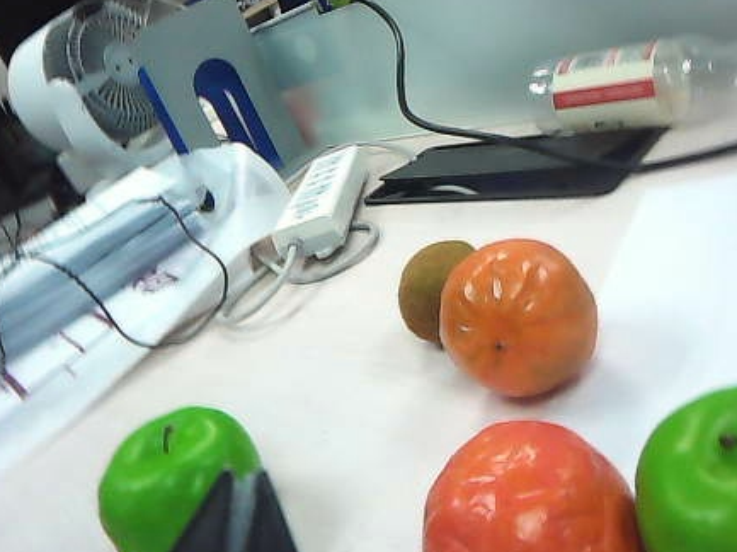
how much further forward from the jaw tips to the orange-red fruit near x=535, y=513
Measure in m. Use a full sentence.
In the gripper's forward direction, the gap from the tips to the orange-red fruit near x=535, y=513 measures 0.095 m.
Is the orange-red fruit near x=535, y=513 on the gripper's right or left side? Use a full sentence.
To bring the tool in line with the orange-red fruit near x=535, y=513, nudge it right.
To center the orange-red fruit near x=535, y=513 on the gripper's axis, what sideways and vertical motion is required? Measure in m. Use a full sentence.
In the gripper's own frame, pointing the fingers straight at the orange-red fruit near x=535, y=513 calls for a shift of 0.077 m right and 0.138 m down.
